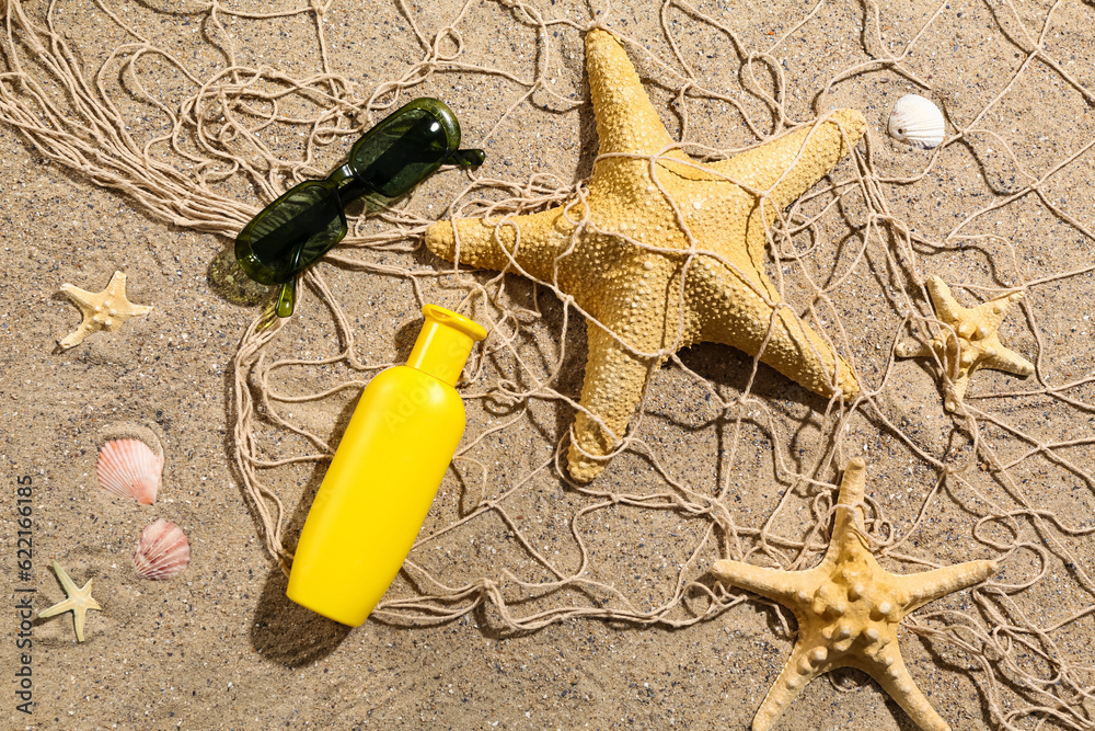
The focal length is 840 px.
Prompt: If I'm looking through this camera, how far away is the green sunglass lens at [290, 233]?
Response: approx. 44.2 centimetres

Prompt: If I'm looking through this camera, how far away is the yellow bottle at [384, 473]?
Response: approx. 41.7 centimetres

Prompt: If I'm looking through this camera, how far away is the large starfish at [659, 252]?
Response: approx. 43.4 centimetres

